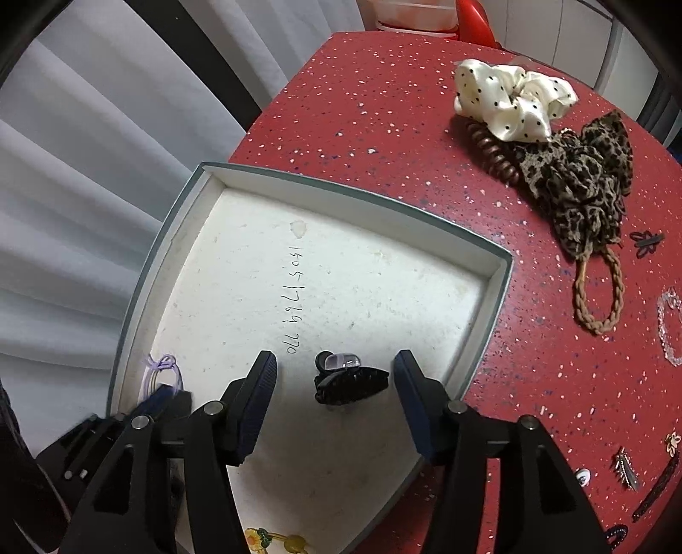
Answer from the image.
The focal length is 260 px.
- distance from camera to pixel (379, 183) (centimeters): 15.4
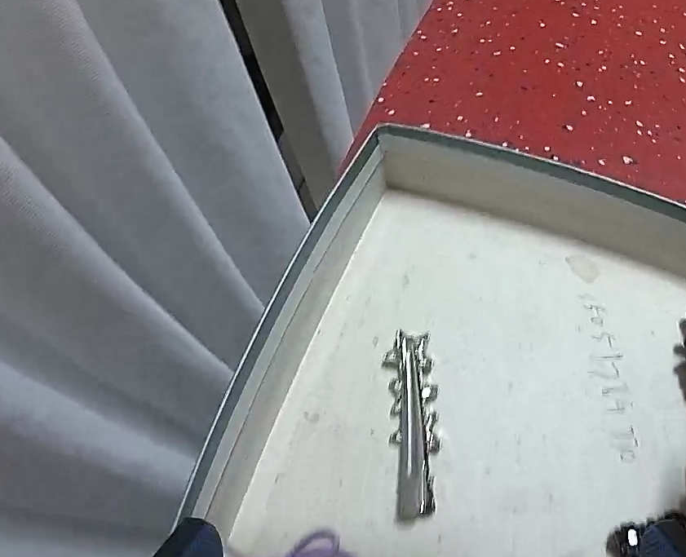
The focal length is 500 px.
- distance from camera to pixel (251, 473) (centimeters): 15.8
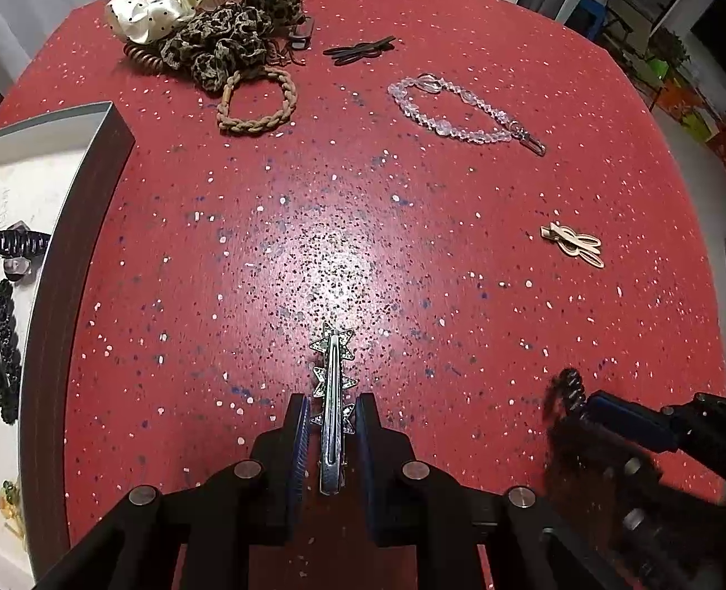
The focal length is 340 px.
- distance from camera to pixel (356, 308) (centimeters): 15.3
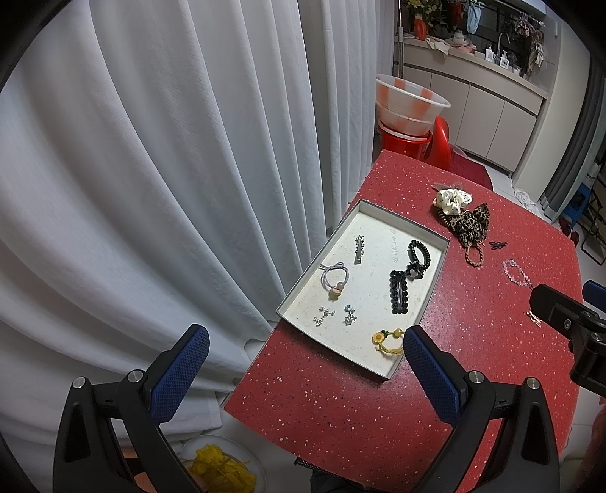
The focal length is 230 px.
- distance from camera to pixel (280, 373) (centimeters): 33.9
